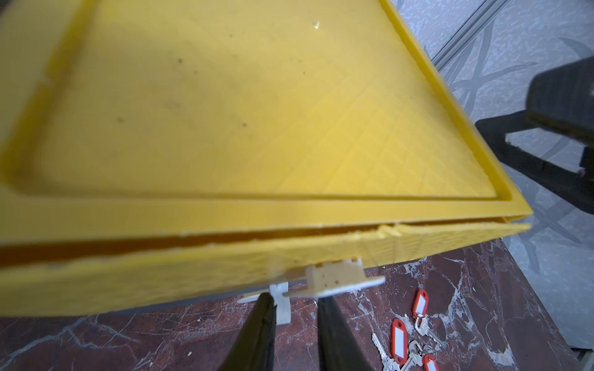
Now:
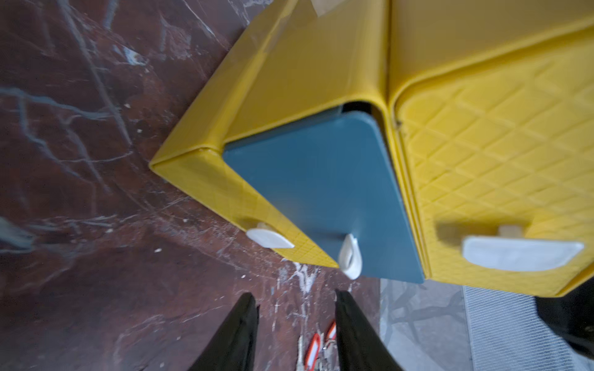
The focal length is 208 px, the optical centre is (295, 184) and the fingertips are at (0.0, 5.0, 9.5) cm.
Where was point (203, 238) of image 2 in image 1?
[220, 321]
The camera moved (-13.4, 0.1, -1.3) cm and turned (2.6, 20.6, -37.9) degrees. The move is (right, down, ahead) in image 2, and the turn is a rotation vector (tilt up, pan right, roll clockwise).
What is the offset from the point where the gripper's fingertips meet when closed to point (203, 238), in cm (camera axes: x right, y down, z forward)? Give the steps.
Match in image 1: (220, 321)
Lens distortion: small
Corrected for the turn = (220, 321) rotated by (-2.6, -20.6, 37.9) degrees = (9, 250)
Parallax in x = 9 − 203 = -194 px
Pixels from centre = 9 − 295 = -286 px
Depth = (focal length × move right − pixels from centre × move ahead) / parallax = (208 × (-13.4) − (-286) × (-1.3)) / (-194) = (-2787.2 − 371.8) / (-194) = -3159 / (-194) = 16.3 cm
Right of the camera ≈ -7.2 cm
Down from the camera ≈ 3.9 cm
Offset = (right, down, depth) − fingertips = (-7.2, 3.9, 16.3) − (0.0, 5.0, 9.5) = (-7.2, -1.1, 6.8) cm
Between the fingers? no
